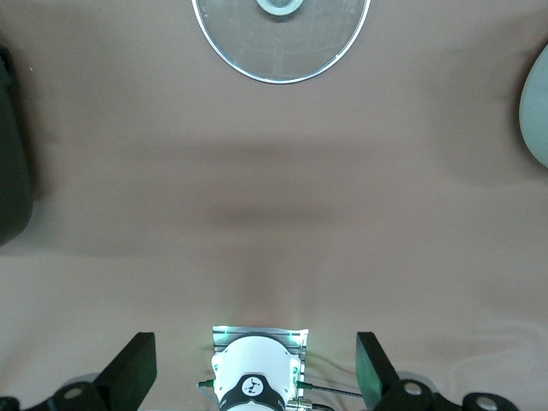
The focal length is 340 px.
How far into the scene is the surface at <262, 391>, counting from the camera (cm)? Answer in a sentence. I'd estimate 59.0 centimeters.
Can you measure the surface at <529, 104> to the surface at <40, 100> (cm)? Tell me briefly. Best guess: 71.6 centimeters.
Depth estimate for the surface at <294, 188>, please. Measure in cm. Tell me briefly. 57.0 centimeters from the camera.
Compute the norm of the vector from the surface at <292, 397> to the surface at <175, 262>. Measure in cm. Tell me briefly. Roughly 40.7 centimeters in a straight line.
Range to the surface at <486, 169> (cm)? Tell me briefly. Roughly 55.3 centimeters from the viewpoint.
